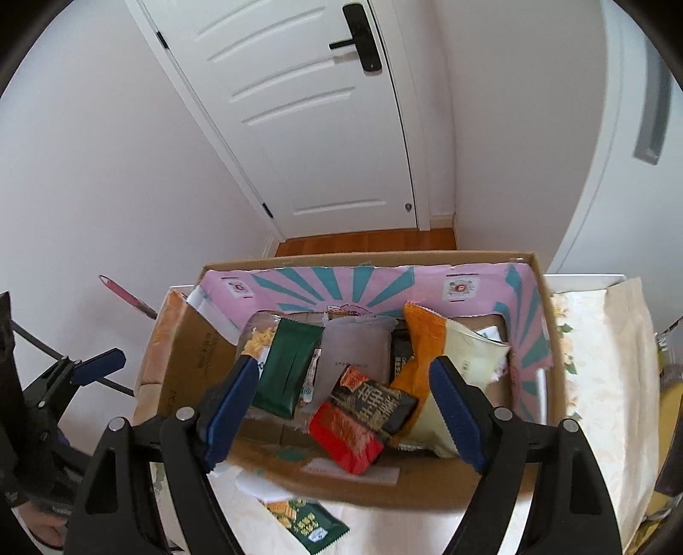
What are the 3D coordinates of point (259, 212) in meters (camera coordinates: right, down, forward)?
(-0.437, -0.417, 1.301)

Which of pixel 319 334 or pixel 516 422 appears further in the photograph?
pixel 319 334

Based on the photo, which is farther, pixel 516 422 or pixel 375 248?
pixel 375 248

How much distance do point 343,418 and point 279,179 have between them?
1.166 metres

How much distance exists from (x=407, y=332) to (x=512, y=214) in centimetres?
30.0

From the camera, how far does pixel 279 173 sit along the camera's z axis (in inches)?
42.92

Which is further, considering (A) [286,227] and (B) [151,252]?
(A) [286,227]

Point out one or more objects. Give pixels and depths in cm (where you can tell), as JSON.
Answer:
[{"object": "small green packet", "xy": [307, 523]}, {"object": "cardboard box", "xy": [551, 384], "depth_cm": 11.7}, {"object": "dark green packet", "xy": [290, 367], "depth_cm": 22.9}, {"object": "grey packet", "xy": [357, 346], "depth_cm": 23.5}]

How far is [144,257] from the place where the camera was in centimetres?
70.7

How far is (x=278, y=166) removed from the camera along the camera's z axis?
1056mm

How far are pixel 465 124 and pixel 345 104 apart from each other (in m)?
0.440

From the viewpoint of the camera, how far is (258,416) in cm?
24.2

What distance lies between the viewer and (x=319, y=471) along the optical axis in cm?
14.9

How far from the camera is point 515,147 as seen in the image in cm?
28.2

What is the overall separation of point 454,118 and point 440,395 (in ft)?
3.155

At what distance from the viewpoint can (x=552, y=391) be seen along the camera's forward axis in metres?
0.114

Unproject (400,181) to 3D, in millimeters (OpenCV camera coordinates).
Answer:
(255, -478, 1052)

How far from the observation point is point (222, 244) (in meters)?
1.085
